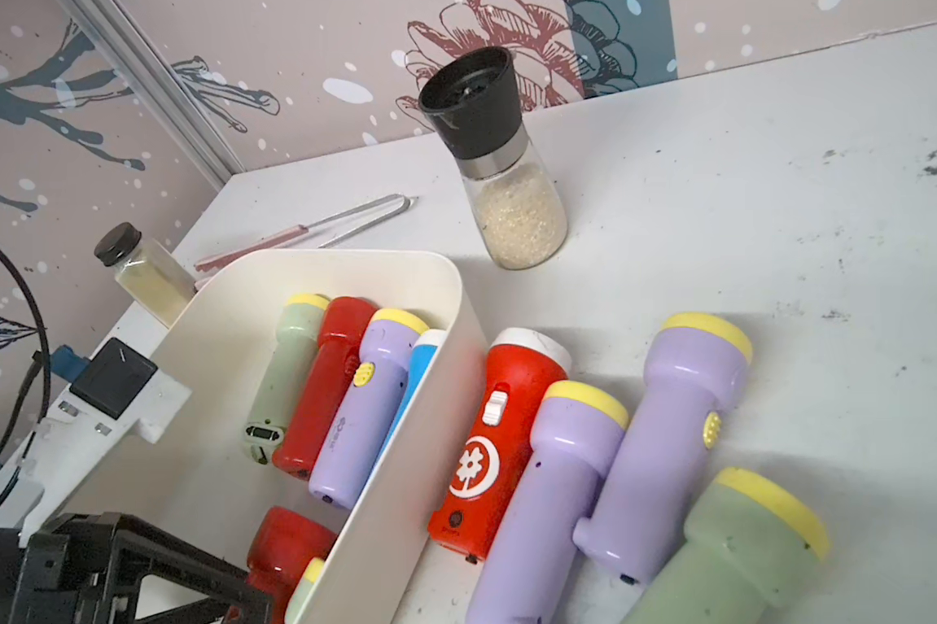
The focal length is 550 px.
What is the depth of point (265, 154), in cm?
78.0
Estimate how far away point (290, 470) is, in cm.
35.2
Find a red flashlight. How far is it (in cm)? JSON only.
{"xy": [527, 360], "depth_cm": 29.9}
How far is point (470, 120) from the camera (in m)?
0.32
